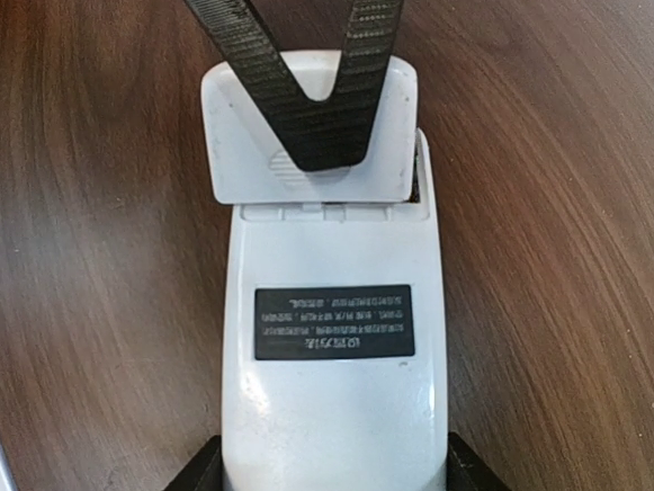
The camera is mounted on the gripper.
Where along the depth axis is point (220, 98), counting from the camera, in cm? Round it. Around 8 centimetres
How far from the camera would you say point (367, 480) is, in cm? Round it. Around 7 centimetres
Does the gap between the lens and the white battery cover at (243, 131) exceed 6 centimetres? Yes
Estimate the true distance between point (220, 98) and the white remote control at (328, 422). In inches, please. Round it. Around 3 inches
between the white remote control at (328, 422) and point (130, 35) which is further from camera Point (130, 35)
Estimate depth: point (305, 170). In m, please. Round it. Around 0.08 metres
